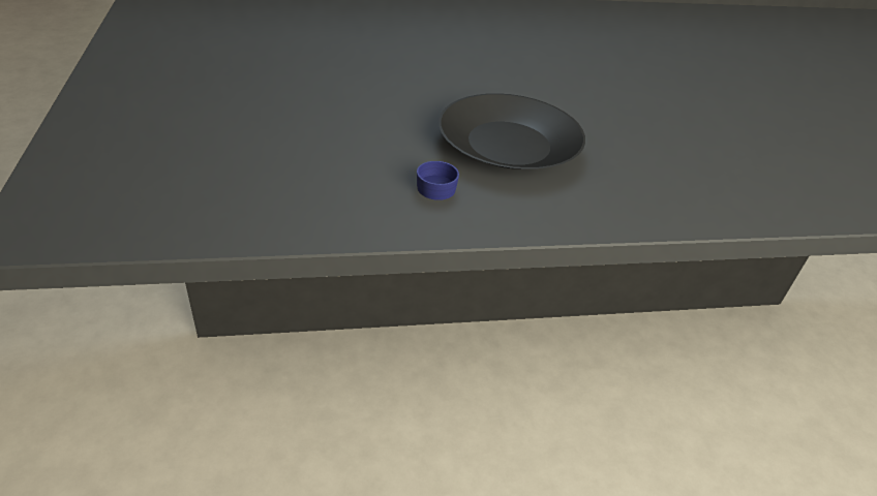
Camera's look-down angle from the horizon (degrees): 40
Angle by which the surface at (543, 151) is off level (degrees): 2
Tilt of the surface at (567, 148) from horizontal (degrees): 32
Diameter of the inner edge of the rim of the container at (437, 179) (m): 0.04
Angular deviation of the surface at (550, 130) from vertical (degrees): 64
